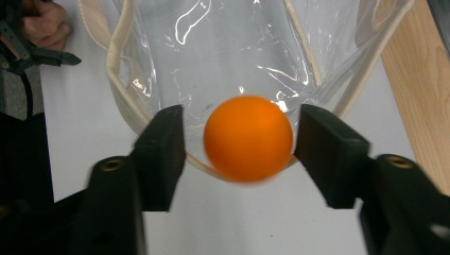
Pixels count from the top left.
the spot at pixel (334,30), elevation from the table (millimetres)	16
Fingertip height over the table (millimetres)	208
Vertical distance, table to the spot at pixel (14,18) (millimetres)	97
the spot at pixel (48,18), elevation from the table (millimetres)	64
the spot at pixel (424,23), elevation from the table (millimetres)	0
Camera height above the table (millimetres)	321
